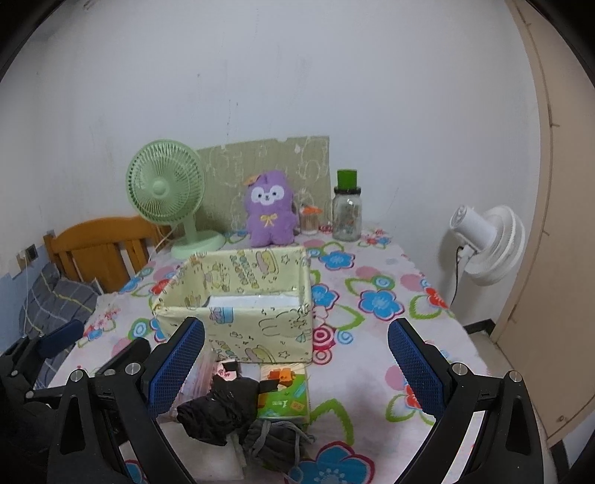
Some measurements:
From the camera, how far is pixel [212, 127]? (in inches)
Roughly 23.2in.
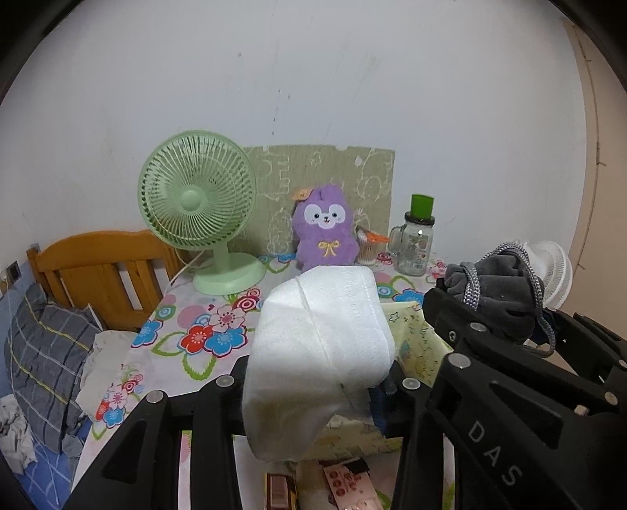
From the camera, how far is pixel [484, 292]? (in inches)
Roughly 3.7in.
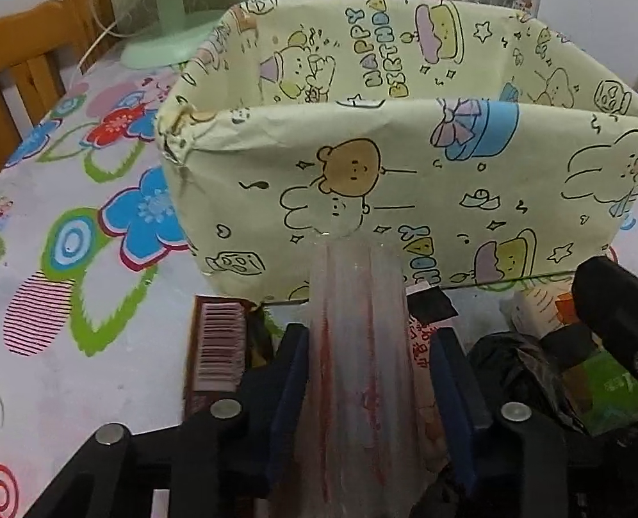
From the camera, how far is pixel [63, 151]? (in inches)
Roughly 11.5in.
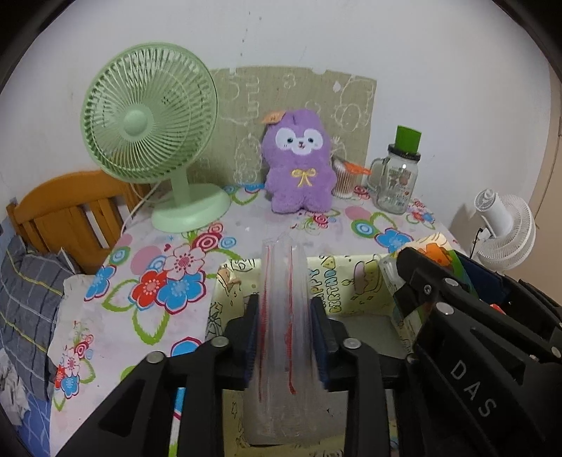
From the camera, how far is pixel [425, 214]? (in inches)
Roughly 17.0in.
